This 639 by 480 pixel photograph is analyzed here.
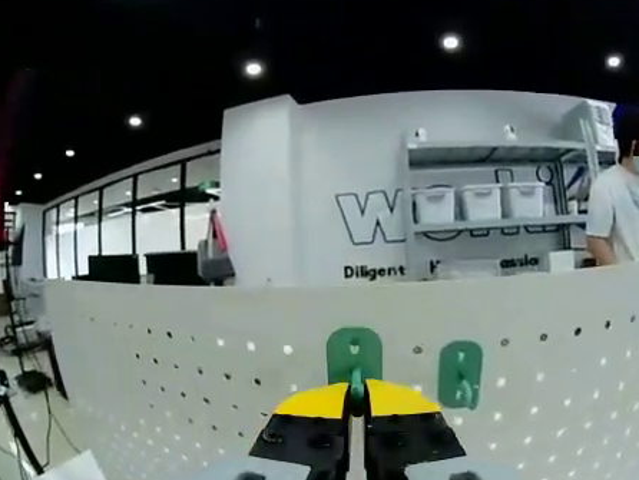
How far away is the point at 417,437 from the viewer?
6.6cm

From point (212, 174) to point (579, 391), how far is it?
383.0cm

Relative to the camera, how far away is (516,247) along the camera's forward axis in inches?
84.05

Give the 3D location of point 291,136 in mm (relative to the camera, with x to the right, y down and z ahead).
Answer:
(-264, -917, 2595)

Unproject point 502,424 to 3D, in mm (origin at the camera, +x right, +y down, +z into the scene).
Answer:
(111, 118, 138)

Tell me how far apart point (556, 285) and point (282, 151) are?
2565 millimetres

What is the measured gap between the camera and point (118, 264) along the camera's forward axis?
2.44 m

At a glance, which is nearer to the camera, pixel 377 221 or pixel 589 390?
pixel 589 390

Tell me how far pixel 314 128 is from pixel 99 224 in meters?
4.20

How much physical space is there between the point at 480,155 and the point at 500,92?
953 mm

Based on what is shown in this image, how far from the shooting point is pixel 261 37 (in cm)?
227.9

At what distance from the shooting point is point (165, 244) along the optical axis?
3.75 metres

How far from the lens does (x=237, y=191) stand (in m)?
2.63

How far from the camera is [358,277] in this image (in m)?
2.58

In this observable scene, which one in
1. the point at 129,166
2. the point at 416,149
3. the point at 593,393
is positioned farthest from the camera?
the point at 129,166

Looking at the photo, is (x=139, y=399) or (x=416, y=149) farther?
(x=416, y=149)

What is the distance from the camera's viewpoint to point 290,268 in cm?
246.8

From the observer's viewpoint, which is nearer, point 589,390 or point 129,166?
point 589,390

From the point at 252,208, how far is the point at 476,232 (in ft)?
6.23

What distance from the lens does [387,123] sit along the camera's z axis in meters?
2.58

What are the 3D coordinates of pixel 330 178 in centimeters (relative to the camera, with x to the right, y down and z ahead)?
(9.1, -55.3, 268.6)

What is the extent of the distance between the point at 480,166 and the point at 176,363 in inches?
105.26

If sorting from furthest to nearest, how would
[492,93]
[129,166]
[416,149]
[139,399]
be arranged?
[129,166], [492,93], [416,149], [139,399]
